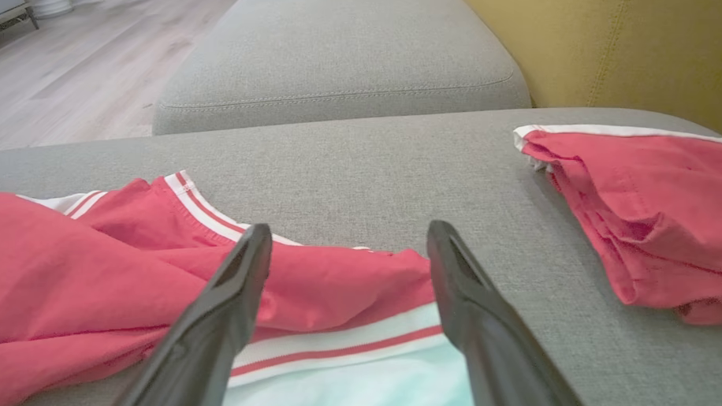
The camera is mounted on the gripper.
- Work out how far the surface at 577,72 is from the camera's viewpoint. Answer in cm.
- 51.1 cm
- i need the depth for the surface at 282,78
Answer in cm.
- 53.9 cm
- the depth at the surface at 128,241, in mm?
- 229 mm
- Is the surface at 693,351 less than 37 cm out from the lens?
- yes
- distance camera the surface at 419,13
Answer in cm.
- 69.1 cm
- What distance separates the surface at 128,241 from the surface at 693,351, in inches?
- 12.0 in
